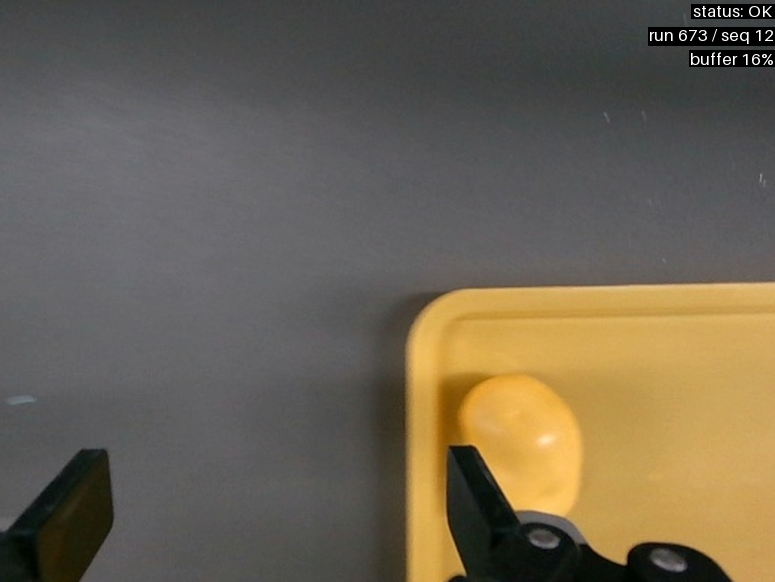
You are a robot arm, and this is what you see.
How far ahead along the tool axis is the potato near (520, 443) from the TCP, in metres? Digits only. 0.173
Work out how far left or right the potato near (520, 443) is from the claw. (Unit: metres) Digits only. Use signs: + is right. 0.131
